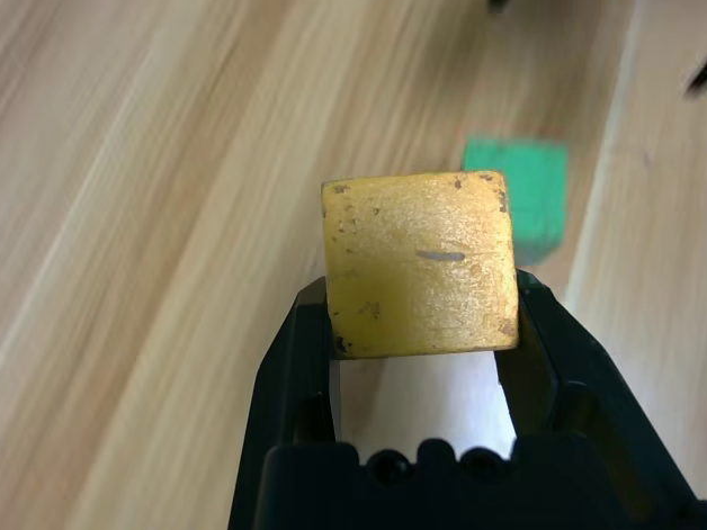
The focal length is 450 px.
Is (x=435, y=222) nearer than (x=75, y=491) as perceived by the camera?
Yes

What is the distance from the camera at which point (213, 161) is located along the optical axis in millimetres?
291

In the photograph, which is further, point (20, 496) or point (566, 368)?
point (20, 496)

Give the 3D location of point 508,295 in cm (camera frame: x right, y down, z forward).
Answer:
(3.5, 0.7, 10.1)

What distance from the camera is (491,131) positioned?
274 mm

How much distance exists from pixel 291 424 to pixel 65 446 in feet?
0.779

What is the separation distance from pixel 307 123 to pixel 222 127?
58 mm

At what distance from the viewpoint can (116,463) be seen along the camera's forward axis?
24.1 centimetres

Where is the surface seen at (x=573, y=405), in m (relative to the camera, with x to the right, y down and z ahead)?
(0.042, 0.027, 0.085)

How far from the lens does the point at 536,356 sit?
0.092 metres

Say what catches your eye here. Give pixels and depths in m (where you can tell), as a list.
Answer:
- green block (516,197)
- yellow block (421,263): 0.103 m

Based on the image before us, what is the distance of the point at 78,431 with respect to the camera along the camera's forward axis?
0.814 feet

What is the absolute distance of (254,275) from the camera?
0.267m

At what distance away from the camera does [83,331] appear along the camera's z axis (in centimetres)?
26.5

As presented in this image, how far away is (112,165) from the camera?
0.974ft

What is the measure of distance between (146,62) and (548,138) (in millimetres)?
279

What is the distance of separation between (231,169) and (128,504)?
0.202 m
